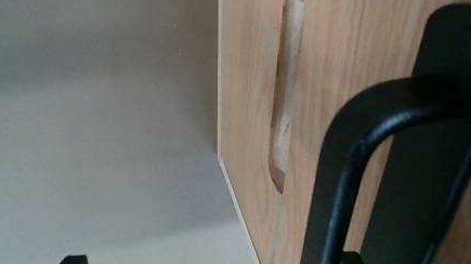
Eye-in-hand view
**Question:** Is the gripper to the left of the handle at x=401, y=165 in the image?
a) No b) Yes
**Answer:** b

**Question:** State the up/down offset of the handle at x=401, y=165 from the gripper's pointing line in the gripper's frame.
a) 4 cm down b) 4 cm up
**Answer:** b

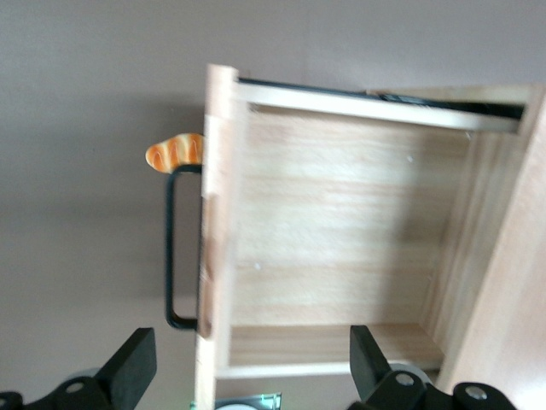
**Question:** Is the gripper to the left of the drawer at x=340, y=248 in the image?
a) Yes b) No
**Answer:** a

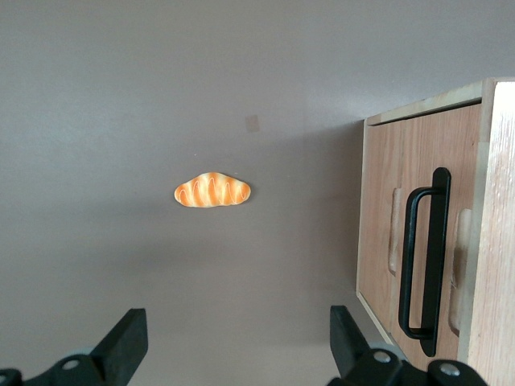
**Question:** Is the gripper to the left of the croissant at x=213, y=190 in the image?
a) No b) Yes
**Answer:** a

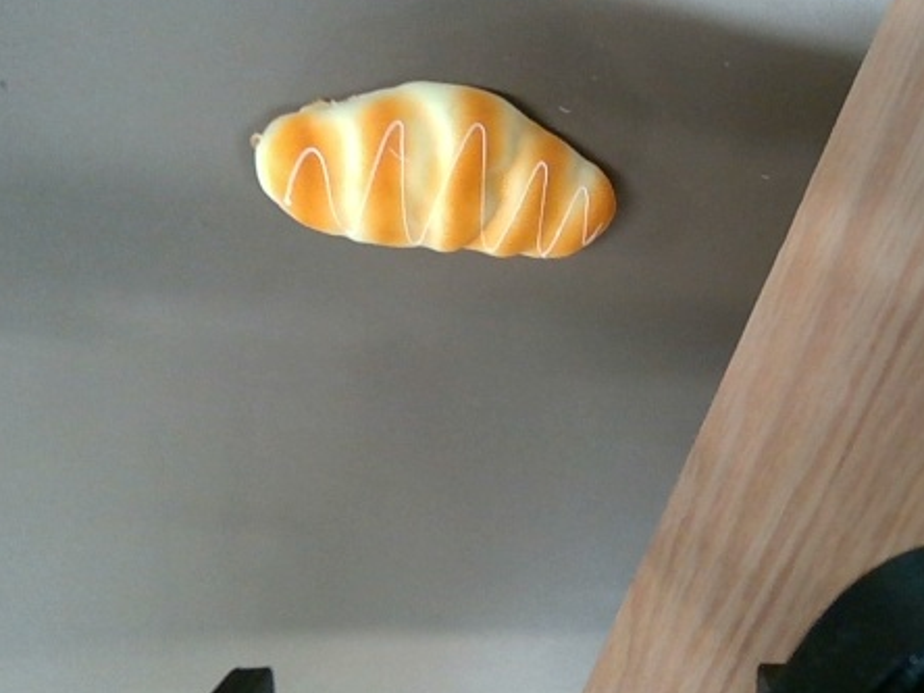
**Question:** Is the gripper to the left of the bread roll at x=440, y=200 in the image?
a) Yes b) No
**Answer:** b

